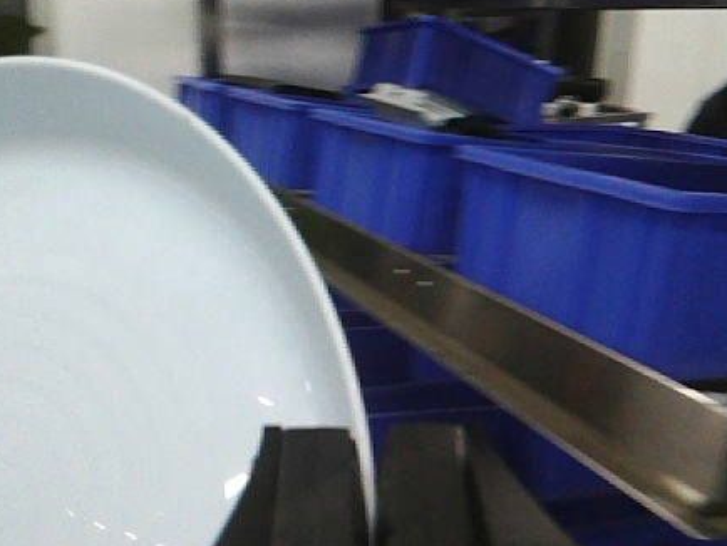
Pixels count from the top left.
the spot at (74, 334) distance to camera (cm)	17.5
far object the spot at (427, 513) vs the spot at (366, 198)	spot at (366, 198)
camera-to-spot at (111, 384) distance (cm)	17.2
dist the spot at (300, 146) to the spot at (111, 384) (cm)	122.1
